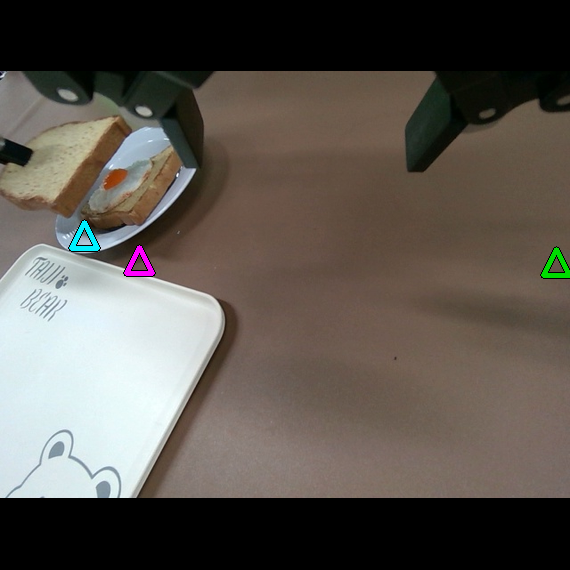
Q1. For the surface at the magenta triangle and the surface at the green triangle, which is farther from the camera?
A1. The surface at the magenta triangle

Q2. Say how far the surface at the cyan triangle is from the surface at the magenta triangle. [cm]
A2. ~8.3 cm

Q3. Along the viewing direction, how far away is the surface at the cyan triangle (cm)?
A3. ~40.9 cm

